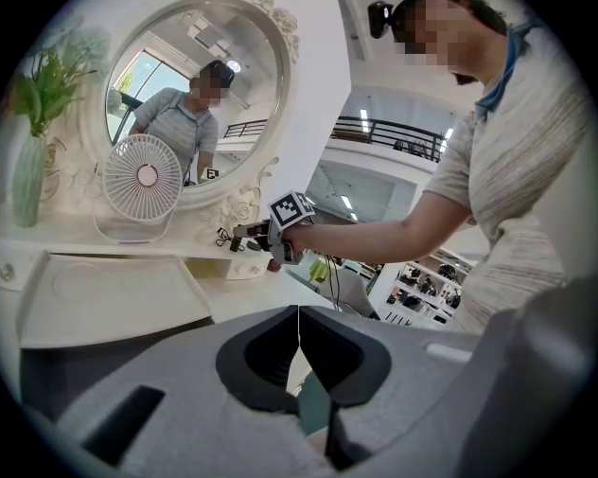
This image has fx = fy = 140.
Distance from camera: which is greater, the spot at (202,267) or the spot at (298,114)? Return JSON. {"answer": "spot at (298,114)"}
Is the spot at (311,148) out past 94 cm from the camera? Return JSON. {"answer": false}
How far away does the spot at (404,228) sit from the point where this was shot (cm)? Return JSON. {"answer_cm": 23.4}
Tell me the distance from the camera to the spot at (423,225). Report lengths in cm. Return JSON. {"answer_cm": 21.6}
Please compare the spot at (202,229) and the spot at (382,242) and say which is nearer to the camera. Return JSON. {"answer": "spot at (382,242)"}
